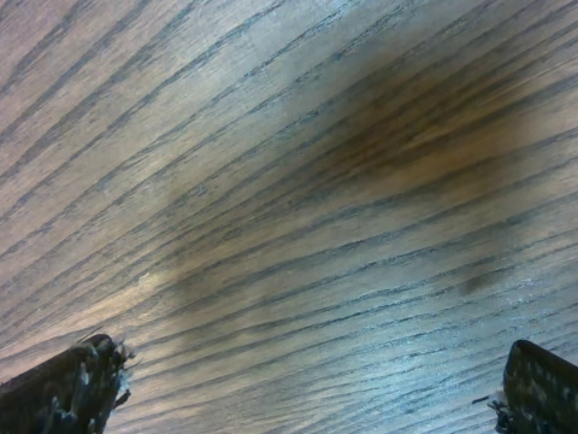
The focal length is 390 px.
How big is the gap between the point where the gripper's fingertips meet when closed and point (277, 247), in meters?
0.036

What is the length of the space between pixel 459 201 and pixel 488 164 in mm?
12

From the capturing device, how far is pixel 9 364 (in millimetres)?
161

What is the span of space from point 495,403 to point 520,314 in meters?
0.034

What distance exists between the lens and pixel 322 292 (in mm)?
120

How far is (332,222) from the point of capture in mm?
112

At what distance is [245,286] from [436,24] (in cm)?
9.0

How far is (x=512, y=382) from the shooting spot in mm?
88

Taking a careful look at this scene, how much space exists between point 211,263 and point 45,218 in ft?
0.187

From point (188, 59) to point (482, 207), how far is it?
0.087 m

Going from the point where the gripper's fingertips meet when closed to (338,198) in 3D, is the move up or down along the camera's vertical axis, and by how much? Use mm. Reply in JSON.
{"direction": "up", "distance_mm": 40}

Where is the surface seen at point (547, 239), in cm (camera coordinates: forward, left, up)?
(10.0, -7.0, -0.6)

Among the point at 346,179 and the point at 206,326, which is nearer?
the point at 346,179

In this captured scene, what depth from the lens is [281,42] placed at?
0.098 meters

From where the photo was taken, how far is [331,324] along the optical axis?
12.4 centimetres

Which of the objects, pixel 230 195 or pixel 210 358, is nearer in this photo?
pixel 230 195

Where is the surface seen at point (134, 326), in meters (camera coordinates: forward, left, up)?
(0.140, 0.054, -0.038)

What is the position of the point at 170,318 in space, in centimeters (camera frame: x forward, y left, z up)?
(13.6, 4.0, -3.5)

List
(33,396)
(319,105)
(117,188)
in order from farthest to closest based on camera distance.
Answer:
(117,188), (319,105), (33,396)

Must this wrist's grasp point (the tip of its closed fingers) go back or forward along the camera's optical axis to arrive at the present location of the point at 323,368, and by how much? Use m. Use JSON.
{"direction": "forward", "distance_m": 0.036}

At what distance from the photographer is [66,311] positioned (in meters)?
0.145

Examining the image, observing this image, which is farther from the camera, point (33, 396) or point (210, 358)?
point (210, 358)

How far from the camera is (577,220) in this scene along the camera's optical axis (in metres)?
0.097

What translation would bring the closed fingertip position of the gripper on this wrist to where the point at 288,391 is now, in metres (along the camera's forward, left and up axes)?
(0.042, 0.007, -0.027)

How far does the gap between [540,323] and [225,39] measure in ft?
0.389

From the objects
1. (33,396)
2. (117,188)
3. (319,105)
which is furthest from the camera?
(117,188)

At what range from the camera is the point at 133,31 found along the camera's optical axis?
0.344ft
